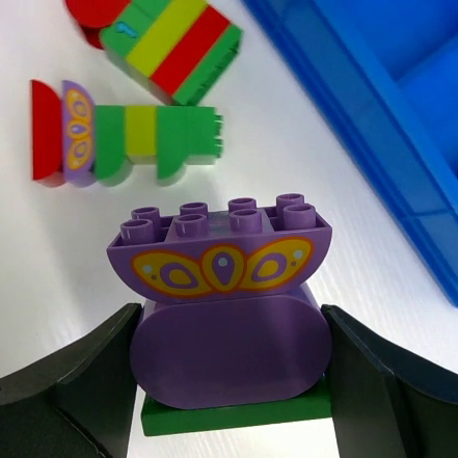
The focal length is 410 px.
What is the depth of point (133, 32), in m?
0.258
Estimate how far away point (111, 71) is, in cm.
28.6
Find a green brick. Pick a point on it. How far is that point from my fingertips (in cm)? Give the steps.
Where the fingertips would meet: pixel (232, 313), depth: about 14.9 cm
Green brick: pixel (162, 420), depth: about 12.9 cm
Ahead = object depth - fingertip depth = 12.9 - 14.9 = -2.0 cm
Right of the fingertips: about -2.2 cm
Down from the fingertips: about 3.1 cm
Total distance = sqrt(ahead^2 + right^2 + down^2) = sqrt((-2.0)^2 + (-2.2)^2 + 3.1^2) = 4.3 cm
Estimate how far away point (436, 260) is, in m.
0.297
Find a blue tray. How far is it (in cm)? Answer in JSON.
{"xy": [441, 92], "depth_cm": 30.6}
